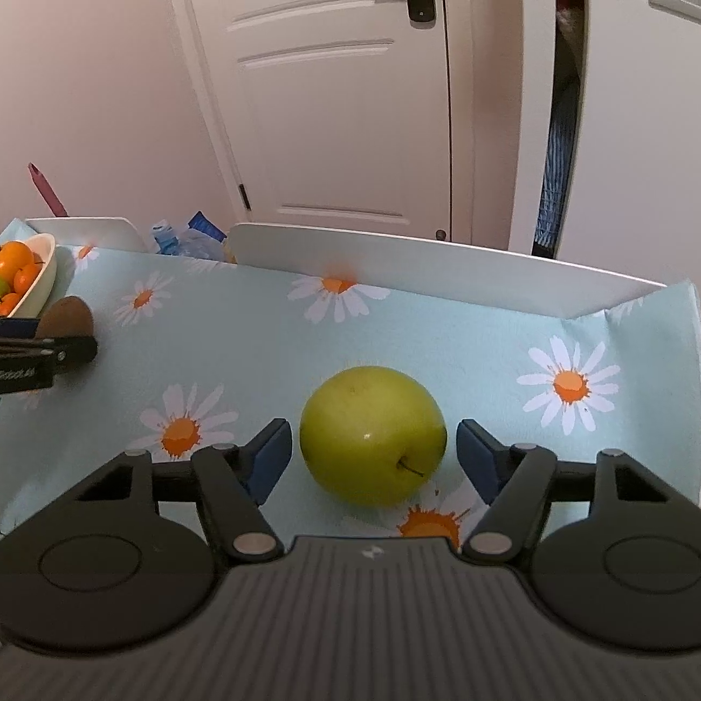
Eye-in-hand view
The side of the image the bowl @ (43, 244) must move toward to reach the green apple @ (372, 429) is the right.
The side of the image the daisy-print cloth @ (214, 351) must move toward to reach the bowl @ (43, 244) is the left.
Pushing the green apple to the daisy-print cloth @ (214, 351) moves it, in depth from the camera, farther
The answer for where the bowl @ (43, 244) is vertically in the image relative to the daisy-print cloth @ (214, 351) is up.
Sliding the green apple over to the bowl @ (43, 244) would move it in the image in this vertical direction: up.
